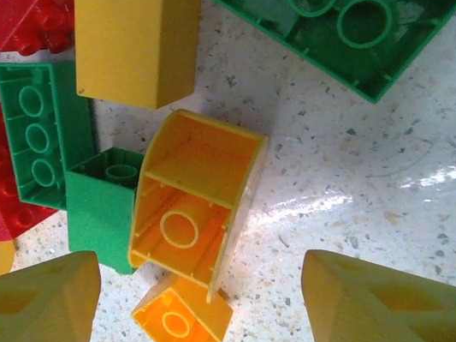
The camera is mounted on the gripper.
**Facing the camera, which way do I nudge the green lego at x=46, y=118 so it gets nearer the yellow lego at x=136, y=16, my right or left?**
left

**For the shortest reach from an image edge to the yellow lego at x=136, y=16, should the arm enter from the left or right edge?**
left

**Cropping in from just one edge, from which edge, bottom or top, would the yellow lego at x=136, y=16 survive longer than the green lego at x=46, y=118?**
bottom

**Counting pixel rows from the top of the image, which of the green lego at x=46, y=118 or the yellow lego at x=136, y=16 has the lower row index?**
the yellow lego

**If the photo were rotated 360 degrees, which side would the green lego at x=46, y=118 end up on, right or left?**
left

